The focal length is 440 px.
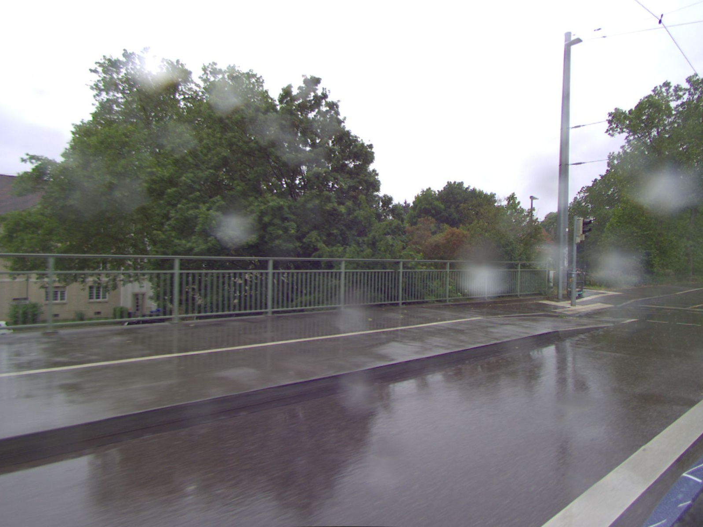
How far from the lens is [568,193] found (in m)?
20.2

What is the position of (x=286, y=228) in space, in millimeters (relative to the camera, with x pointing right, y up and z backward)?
(-2169, 1123, -14618)

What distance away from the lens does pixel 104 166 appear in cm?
2414

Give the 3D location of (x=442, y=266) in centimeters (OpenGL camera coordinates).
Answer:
(323, -10, -1556)

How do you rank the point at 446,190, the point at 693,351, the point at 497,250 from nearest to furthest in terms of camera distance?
the point at 693,351 → the point at 497,250 → the point at 446,190

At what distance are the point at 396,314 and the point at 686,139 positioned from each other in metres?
25.2

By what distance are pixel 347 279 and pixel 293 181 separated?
1274 centimetres

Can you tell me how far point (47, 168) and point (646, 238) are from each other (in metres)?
37.2

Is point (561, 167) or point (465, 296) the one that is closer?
point (465, 296)

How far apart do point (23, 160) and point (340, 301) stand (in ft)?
68.7

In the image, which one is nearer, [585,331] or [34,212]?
[585,331]

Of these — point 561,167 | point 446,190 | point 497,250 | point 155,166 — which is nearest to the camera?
point 497,250

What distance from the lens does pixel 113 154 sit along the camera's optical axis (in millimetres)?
22585

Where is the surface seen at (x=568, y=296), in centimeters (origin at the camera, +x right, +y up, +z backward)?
(896, -132, -1812)

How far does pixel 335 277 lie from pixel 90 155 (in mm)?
17833

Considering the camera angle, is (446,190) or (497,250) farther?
(446,190)

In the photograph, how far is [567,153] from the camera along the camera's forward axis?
1804 cm

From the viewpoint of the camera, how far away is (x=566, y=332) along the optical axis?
942 cm

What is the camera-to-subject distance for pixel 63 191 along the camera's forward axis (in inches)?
933

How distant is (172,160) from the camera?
17766 millimetres

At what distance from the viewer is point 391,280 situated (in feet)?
41.2

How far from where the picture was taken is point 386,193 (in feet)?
70.7

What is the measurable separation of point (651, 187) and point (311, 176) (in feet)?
77.6
